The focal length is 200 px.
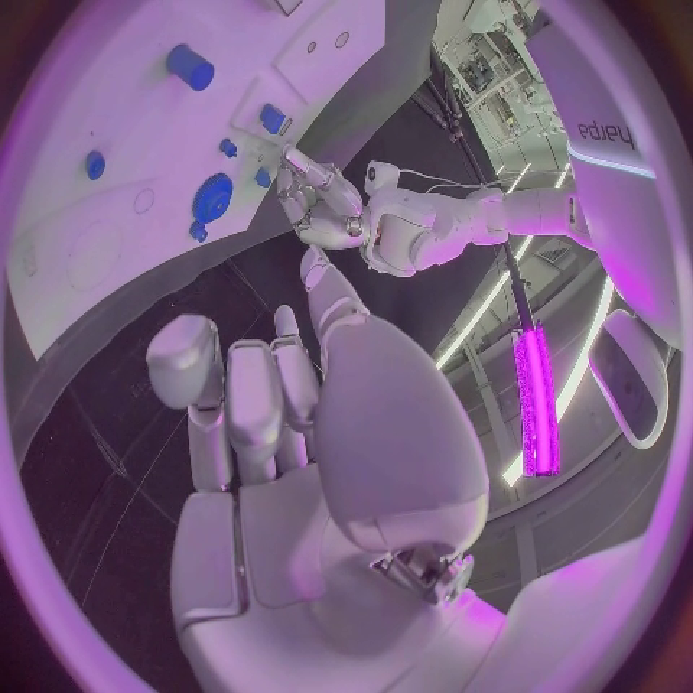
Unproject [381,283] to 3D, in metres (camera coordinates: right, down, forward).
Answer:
(0.238, -0.283, 1.065)

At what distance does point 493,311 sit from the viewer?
8.203 ft

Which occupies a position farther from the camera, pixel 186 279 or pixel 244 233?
pixel 244 233

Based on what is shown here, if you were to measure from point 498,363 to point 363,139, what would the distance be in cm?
299.2

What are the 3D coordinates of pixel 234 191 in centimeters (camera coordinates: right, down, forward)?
(-16.0, -18.9, 23.6)

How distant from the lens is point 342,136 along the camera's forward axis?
383 mm

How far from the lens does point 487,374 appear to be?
7.679 feet

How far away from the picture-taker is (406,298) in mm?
1130

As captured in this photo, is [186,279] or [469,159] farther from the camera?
[469,159]

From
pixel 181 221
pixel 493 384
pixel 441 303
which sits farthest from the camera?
pixel 493 384

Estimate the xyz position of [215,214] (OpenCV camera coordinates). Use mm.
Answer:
(-166, -142, 208)

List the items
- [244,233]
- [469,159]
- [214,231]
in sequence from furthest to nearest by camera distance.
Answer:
[469,159], [244,233], [214,231]

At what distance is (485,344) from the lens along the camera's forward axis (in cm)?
257.0

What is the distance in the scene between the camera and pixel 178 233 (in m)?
0.185

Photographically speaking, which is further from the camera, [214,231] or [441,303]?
[441,303]

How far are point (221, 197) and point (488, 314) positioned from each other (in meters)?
3.393

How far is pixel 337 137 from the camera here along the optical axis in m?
0.370

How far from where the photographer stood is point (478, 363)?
222.7cm

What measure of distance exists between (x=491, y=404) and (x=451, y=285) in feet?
5.258

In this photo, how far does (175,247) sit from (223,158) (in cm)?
11.6

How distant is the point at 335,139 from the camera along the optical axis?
370mm

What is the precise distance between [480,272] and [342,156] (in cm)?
120.7

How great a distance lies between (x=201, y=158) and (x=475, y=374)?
2878mm
